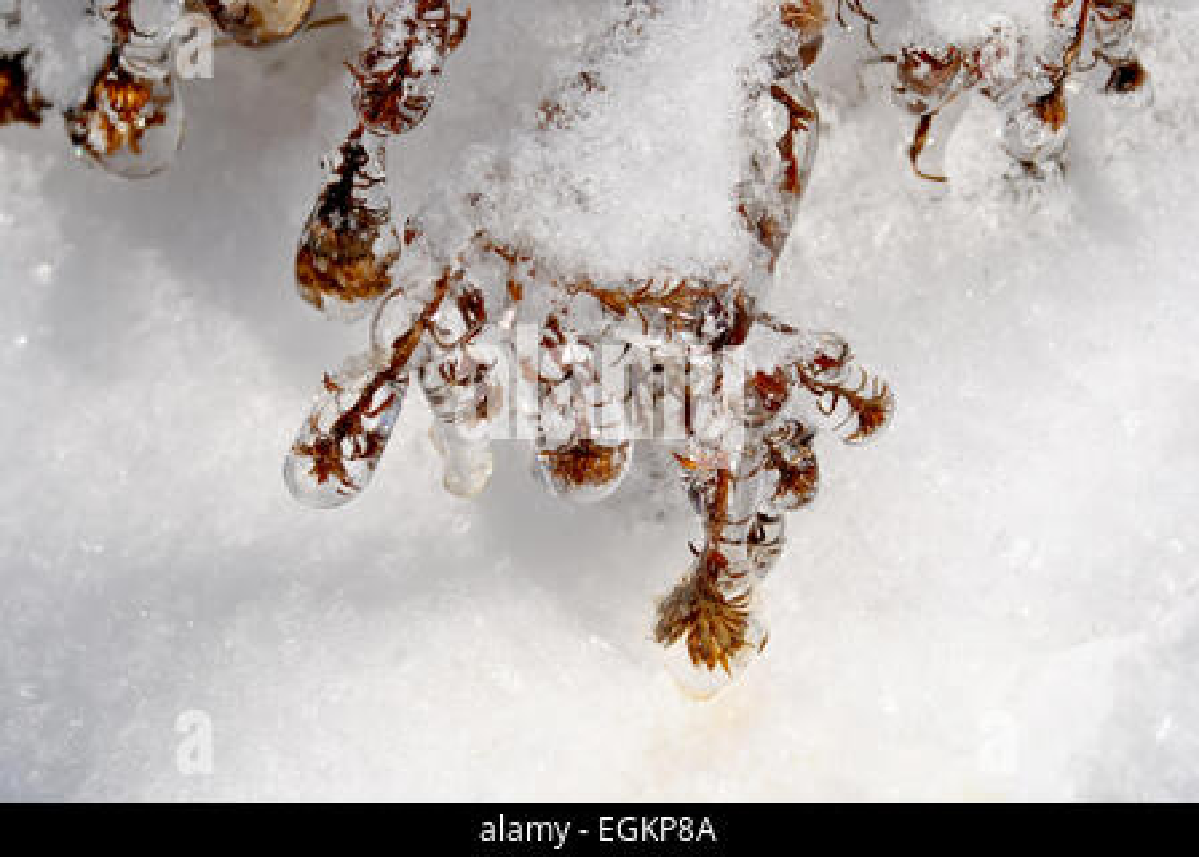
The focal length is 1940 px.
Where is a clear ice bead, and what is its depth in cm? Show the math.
Location: (349, 234)
Endpoints: (335, 320), (367, 135)
Apparent span = sqrt((367 - 335)^2 + (320 - 135)^2) = 188 px
True span ≈ 2.1 cm
Distance from the camera = focal length * true span / apparent span = 1940 * 2.1 / 188 = 21.7 cm
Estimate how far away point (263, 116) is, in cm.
23.2
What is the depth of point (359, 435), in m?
0.216
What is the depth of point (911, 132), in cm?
23.7
